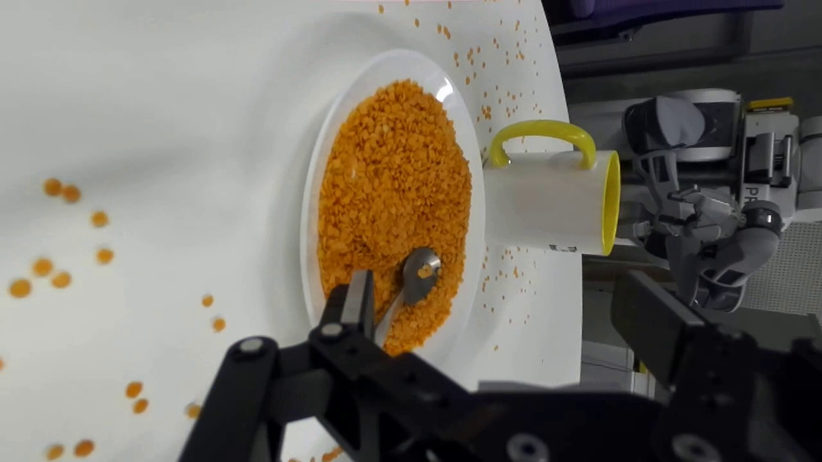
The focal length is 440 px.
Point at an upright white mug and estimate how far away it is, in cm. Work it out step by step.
Position in the image: (546, 199)
Edge pixels: (545, 247), (558, 121)
Apparent span = √((558 − 545)² + (247 − 121)²) = 127 px
True span ≈ 9.8 cm
Distance = focal length × true span / apparent span = 440 × 9.8 / 127 = 34.0 cm
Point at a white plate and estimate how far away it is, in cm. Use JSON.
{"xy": [311, 224], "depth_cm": 17.6}
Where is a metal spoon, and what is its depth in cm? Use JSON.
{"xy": [422, 272], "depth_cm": 25.0}
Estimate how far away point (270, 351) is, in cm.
10.7
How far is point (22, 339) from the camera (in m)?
0.111
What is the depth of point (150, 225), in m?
0.136
